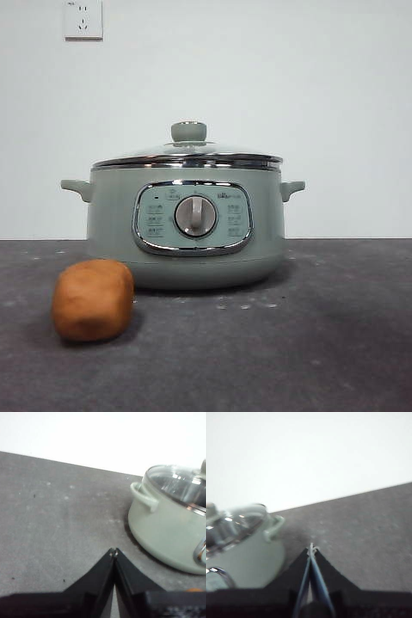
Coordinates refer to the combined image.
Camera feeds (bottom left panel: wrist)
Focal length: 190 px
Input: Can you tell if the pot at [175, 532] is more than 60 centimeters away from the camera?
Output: No
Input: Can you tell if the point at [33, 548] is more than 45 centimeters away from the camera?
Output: No
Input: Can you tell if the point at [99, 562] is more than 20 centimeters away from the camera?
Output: No
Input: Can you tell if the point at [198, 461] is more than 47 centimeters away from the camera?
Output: Yes
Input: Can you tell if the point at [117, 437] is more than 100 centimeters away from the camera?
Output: No
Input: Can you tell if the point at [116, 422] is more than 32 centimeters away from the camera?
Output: Yes
